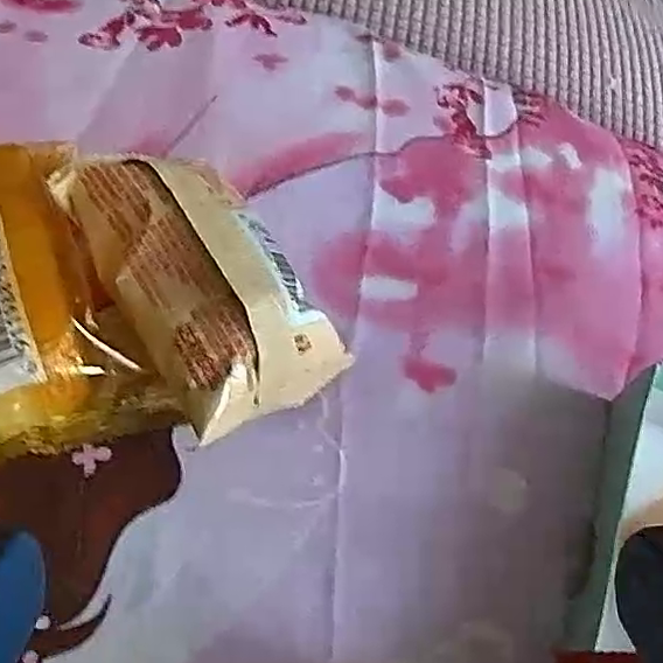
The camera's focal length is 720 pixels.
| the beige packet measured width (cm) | 4 |
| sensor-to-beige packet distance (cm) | 18 |
